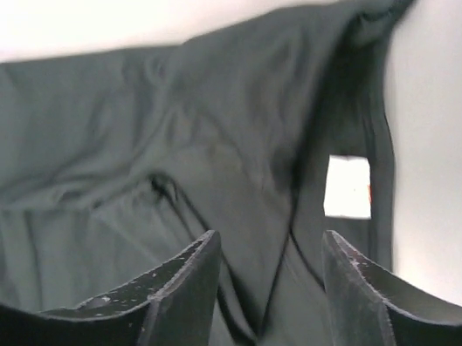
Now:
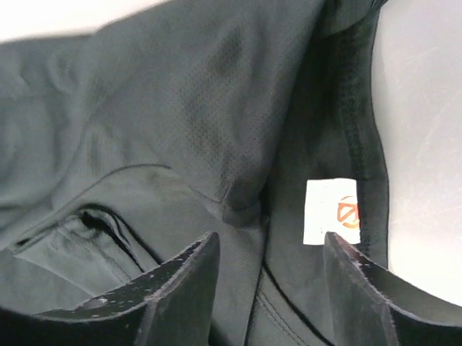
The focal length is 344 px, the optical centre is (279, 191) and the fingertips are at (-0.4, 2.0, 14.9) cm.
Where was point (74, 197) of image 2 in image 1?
[148, 167]
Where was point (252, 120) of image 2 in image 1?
[292, 107]
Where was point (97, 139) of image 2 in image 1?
[173, 121]
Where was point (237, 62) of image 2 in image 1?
[284, 64]
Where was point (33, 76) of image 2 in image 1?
[131, 74]
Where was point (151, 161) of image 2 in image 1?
[212, 140]
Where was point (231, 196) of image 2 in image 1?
[270, 169]
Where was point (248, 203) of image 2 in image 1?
[283, 174]
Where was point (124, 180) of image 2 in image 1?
[188, 155]
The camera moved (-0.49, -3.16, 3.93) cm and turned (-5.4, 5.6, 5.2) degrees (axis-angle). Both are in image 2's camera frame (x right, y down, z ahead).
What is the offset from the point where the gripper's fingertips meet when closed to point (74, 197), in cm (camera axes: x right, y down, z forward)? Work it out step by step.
Match in image 1: (148, 167)
Lens distortion: small
Without the rotation = (148, 167) rotated by (5.4, -5.6, -5.2) degrees = (103, 147)
Shift in y = 147 - 197 = -50 px
Pixels from centre = 147 - 191 = -44 px
Depth = (focal length · move down - pixels from centre · move ahead) / shift = (344 · (-3.16) - (-44) · 3.93) / (-50) = (-1087.04 - (-172.92)) / (-50) = -914.12 / (-50) = 18.3 cm
Right of the camera ≈ -11.1 cm
Down from the camera ≈ 0.4 cm
From the fingertips = (right, down, depth) - fingertips = (-11.1, 0.4, 18.3) - (-0.4, 2.0, 14.9) = (-10.7, -1.6, 3.4) cm
Between the fingers? no
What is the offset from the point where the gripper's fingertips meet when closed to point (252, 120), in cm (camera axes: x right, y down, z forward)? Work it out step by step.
Match in image 1: (292, 107)
Lens distortion: small
Without the rotation = (292, 107) rotated by (5.4, -5.6, -5.2) degrees = (249, 72)
Shift in y = 72 - 120 = -48 px
Pixels from centre = 72 - 191 = -119 px
Depth = (focal length · move down - pixels from centre · move ahead) / shift = (344 · (-3.16) - (-119) · 3.93) / (-48) = (-1087.04 - (-467.67)) / (-48) = -619.37 / (-48) = 12.9 cm
Right of the camera = (x - centre x) · depth / focal length = (252 - 279) · 12.9 / 344 = -1.0 cm
Down from the camera = (y - centre y) · depth / focal length = (120 - 191) · 12.9 / 344 = -2.7 cm
From the fingertips = (right, down, depth) - fingertips = (-1.0, -2.7, 12.9) - (-0.4, 2.0, 14.9) = (-0.6, -4.7, -2.0) cm
Between the fingers? no
